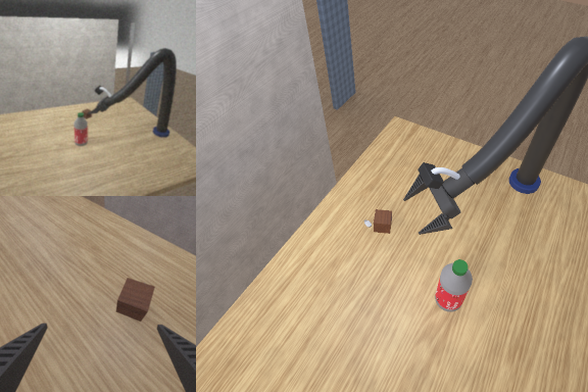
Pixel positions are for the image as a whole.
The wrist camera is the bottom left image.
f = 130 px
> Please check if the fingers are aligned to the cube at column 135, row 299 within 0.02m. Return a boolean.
false
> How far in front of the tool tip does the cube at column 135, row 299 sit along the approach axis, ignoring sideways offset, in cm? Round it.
Approx. 6cm.
